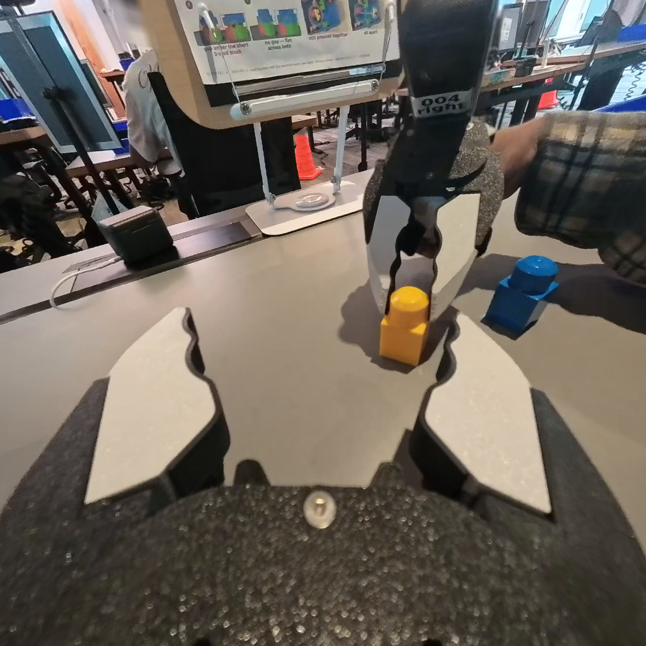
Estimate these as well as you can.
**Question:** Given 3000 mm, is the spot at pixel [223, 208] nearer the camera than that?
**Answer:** Yes.

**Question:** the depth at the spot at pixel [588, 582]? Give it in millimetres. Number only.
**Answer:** 45

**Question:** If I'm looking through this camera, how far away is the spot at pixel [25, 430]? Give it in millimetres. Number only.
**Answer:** 215

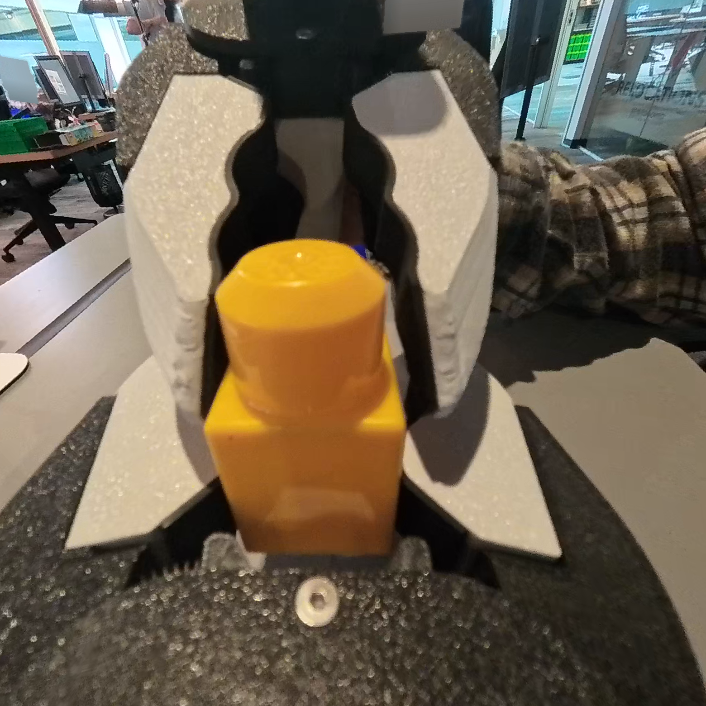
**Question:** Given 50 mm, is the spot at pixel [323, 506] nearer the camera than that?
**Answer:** No.

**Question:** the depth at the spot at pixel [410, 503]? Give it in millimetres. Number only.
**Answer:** 73

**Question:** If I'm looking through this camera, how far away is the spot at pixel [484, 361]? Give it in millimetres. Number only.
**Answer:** 303

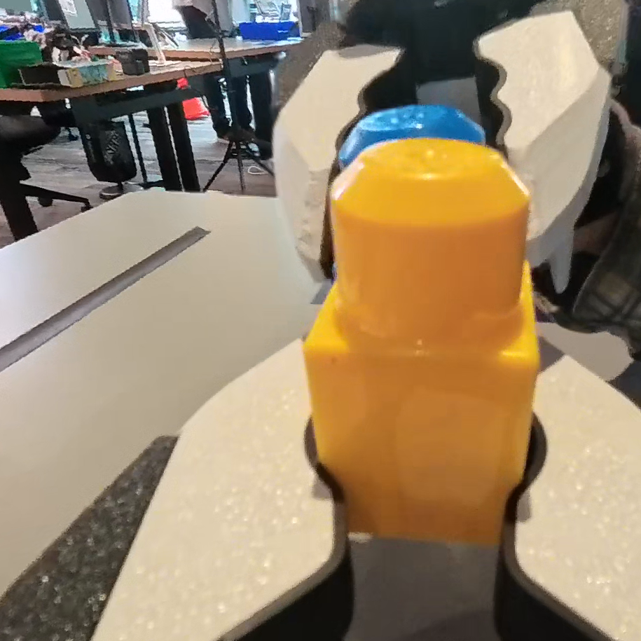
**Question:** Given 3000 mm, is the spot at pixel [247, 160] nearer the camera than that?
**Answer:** No.

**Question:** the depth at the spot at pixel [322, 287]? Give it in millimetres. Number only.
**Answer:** 516

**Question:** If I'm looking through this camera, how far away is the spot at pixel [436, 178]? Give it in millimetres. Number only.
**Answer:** 67

